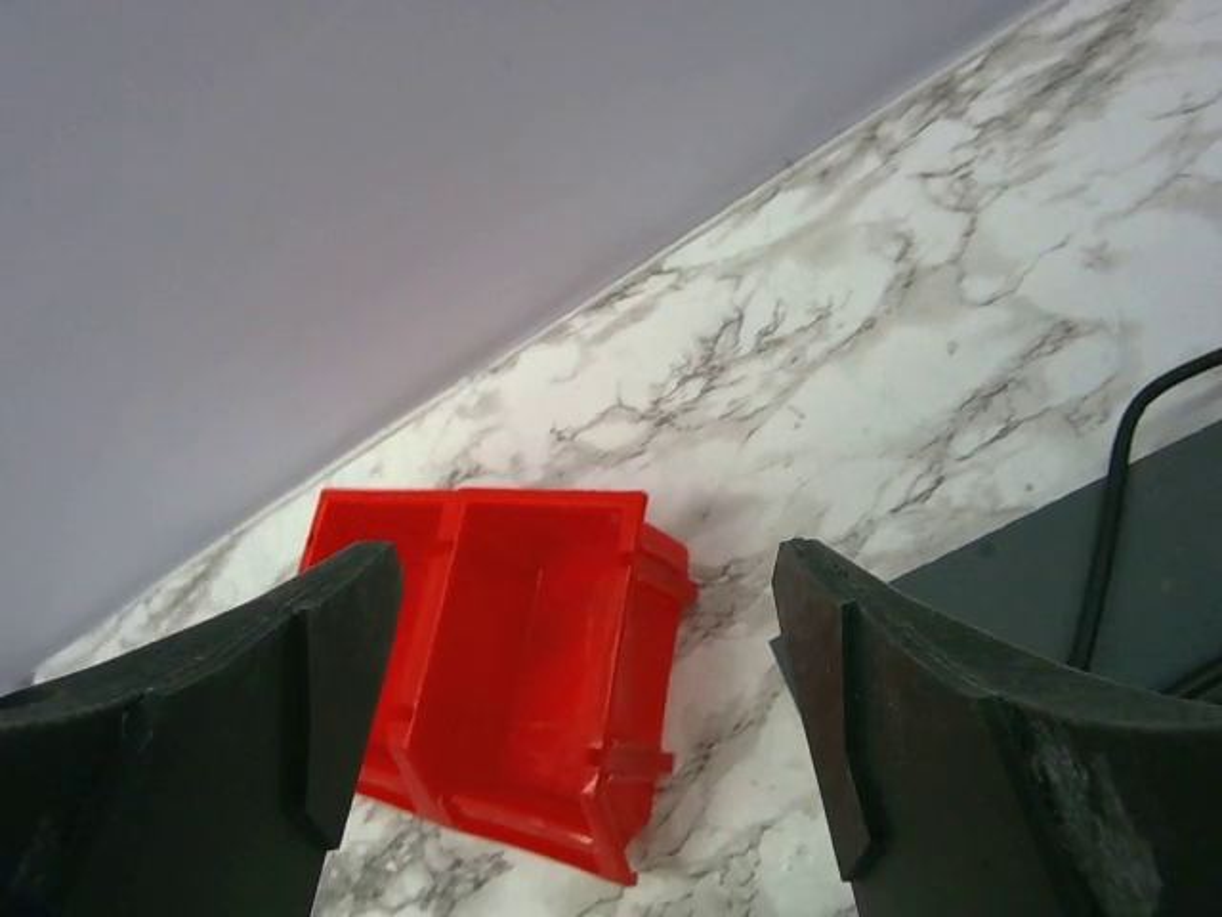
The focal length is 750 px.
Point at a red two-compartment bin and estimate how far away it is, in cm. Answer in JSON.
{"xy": [545, 600], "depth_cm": 45.9}
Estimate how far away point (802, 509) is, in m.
0.40
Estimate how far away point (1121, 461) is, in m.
0.29
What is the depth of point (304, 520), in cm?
61.8
